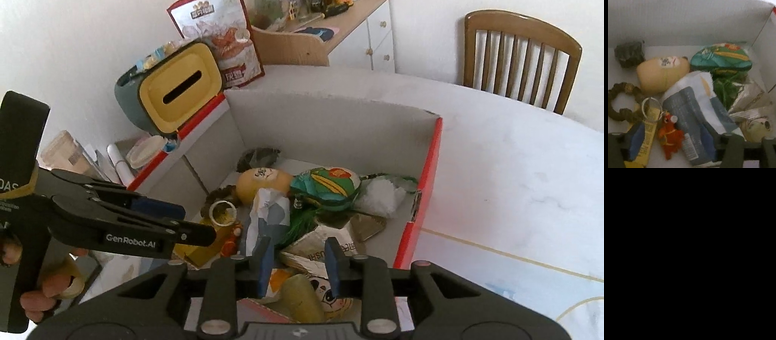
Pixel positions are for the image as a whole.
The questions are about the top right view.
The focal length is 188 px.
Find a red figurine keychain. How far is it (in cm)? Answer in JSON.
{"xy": [671, 136], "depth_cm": 21.5}
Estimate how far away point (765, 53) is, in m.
0.29
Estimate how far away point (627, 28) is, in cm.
27.0
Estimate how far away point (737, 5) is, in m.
0.26
